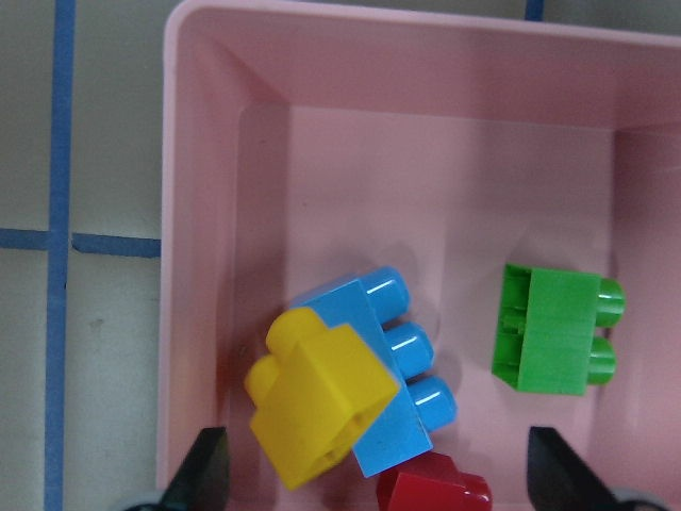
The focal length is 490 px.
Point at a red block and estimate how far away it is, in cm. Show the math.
Pixel: (437, 490)
Opposite edges: (377, 481), (485, 481)
Apparent span = 485 - 377 = 108 px
True span ≈ 6.0 cm
Depth = focal length × true span / apparent span = 490 × 6.0 / 108 = 27.2 cm
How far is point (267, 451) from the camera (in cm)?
21.4
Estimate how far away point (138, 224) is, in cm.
26.5
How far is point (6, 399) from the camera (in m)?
0.267
